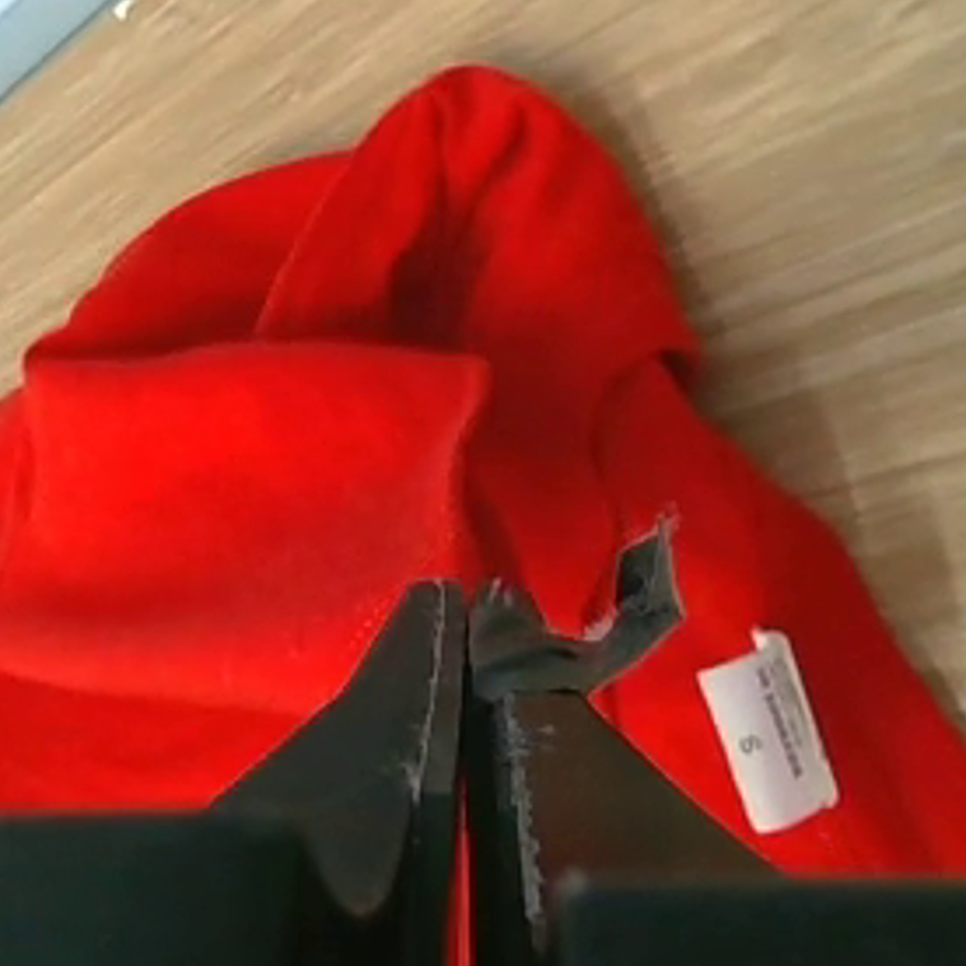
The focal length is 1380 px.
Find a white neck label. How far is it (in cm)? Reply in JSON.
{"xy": [768, 733], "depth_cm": 20.1}
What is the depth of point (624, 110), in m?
0.26
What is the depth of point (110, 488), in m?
0.29
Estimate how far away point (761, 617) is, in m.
0.21
